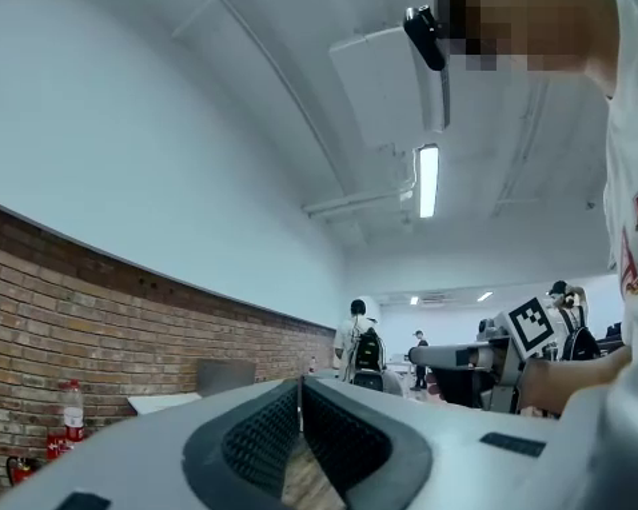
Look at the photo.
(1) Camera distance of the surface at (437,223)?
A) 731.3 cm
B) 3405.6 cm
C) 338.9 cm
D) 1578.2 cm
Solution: C) 338.9 cm
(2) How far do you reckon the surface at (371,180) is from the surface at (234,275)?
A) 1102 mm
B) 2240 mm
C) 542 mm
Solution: B) 2240 mm
